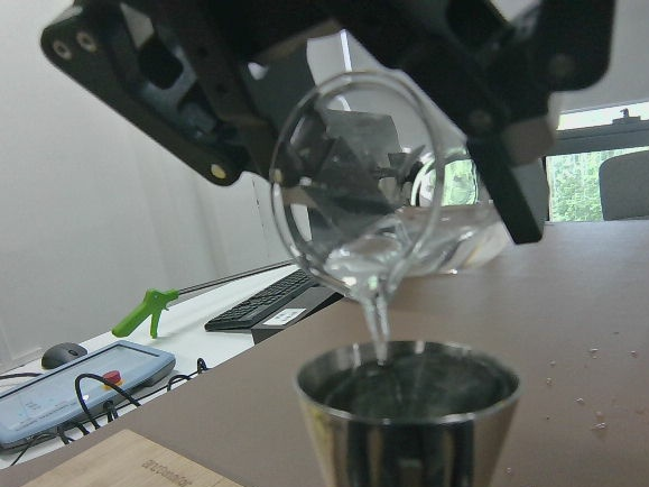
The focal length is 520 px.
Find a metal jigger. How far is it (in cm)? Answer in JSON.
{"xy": [405, 477], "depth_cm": 9.9}
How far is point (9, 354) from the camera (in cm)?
219.9
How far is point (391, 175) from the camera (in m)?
0.137
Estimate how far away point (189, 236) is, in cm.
252.7
